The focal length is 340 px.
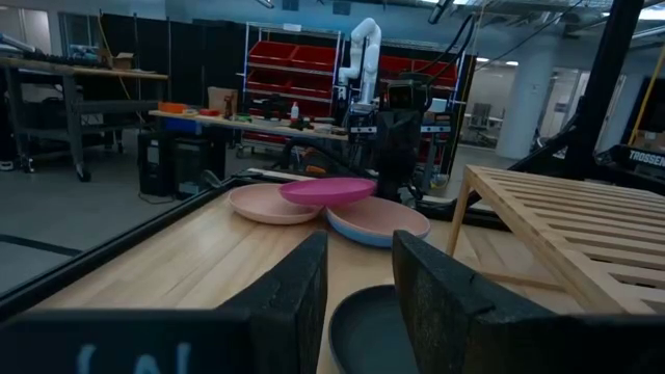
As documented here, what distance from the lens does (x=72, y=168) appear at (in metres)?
3.479

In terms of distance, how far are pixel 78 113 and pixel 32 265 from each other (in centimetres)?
188.5

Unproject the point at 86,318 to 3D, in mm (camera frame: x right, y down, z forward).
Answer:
(-26, 13, 35)

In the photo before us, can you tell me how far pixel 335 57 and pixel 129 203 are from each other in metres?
2.521

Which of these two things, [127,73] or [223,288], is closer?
[223,288]

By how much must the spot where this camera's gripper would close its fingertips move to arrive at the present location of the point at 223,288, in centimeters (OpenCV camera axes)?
(-14.7, 10.1, 30.4)

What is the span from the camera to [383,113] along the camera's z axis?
1.951 ft

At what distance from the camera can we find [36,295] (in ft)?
1.144

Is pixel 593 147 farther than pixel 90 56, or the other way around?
pixel 90 56

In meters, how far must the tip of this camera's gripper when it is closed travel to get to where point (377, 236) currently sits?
0.438

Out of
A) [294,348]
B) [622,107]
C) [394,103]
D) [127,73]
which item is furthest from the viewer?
[622,107]

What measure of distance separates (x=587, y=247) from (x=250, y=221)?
50.4 centimetres

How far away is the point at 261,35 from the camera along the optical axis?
4.000 meters

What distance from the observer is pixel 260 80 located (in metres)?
3.993

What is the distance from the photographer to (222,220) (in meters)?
0.604

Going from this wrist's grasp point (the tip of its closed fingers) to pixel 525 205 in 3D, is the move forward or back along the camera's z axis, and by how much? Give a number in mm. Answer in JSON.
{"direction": "forward", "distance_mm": 216}

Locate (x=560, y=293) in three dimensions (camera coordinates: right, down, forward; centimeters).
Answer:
(33.3, 15.1, 49.2)

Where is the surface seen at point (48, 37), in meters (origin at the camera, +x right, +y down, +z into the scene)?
(-3.651, -1.949, 4.244)

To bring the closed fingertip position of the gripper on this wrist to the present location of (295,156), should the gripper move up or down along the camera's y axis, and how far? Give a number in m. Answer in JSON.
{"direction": "up", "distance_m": 0.325}

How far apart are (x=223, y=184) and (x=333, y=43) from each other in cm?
355.4

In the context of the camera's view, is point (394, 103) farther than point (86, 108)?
No

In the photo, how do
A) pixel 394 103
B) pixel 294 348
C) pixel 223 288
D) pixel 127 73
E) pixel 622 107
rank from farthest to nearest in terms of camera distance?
pixel 622 107, pixel 127 73, pixel 394 103, pixel 223 288, pixel 294 348

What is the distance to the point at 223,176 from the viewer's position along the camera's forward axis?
337.5 cm

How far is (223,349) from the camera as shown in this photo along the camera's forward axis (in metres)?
0.035

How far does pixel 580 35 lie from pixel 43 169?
6.557 m

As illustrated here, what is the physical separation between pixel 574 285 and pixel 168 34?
5040 millimetres

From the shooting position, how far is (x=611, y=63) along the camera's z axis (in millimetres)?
593
